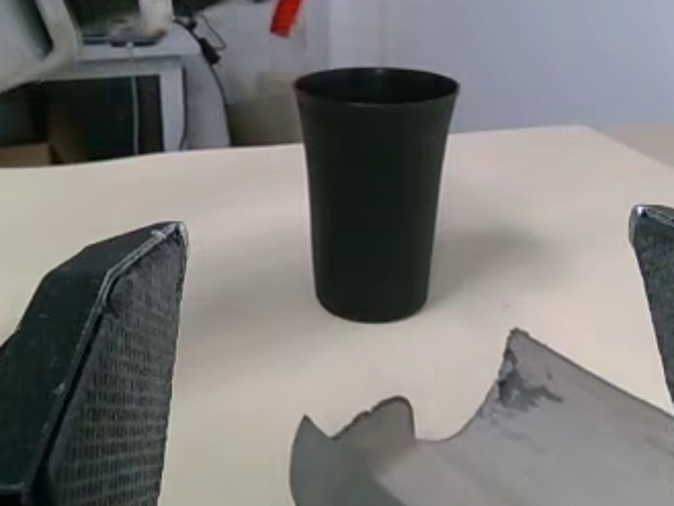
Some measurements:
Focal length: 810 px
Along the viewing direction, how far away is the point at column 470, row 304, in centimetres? About 42.8 centimetres.
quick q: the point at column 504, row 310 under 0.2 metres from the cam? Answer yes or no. no
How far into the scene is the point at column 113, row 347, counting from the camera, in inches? The depth is 2.9 inches.
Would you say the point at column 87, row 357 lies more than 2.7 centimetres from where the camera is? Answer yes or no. yes
